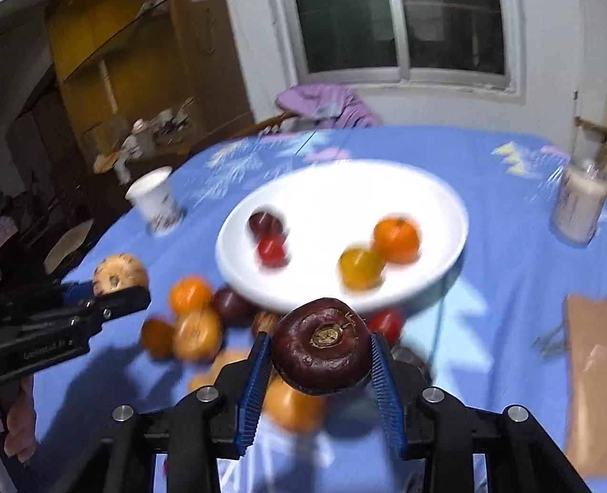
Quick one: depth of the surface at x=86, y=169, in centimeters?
149 cm
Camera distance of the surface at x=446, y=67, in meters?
1.11 m
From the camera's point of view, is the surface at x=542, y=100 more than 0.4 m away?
Yes
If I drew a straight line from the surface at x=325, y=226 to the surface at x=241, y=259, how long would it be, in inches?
4 in
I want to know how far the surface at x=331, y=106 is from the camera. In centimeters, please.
106 cm
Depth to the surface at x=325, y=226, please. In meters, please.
0.33 m
